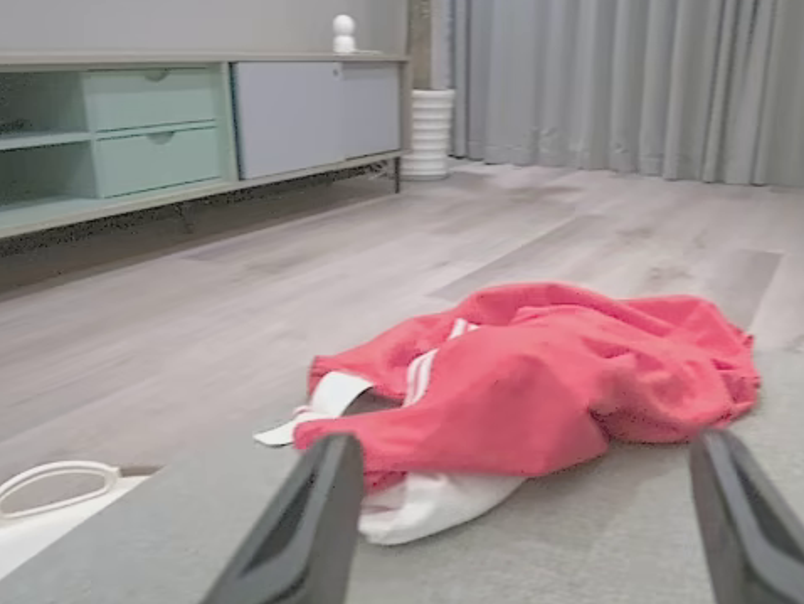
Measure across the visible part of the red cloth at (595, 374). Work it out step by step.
Actual size ≈ 21.3 cm
Opposite edges: (370, 391), (753, 363)
Apparent size = √((753 − 370)² + (391 − 363)²) = 384 px
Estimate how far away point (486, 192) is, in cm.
325.0
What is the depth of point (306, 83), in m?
2.498
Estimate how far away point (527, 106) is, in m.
3.980
